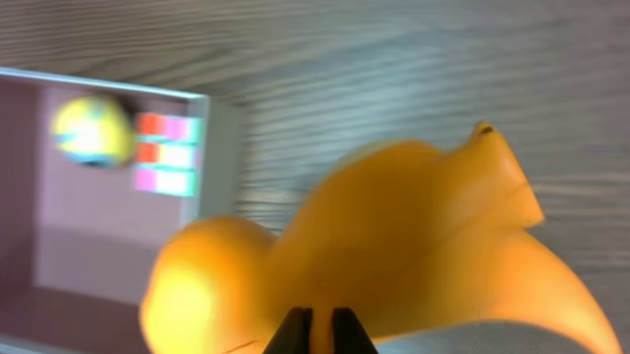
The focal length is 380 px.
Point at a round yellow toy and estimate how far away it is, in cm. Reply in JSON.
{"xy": [92, 128], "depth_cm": 27.6}
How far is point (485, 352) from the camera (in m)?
0.31
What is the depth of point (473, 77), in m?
0.29
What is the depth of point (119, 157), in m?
0.29
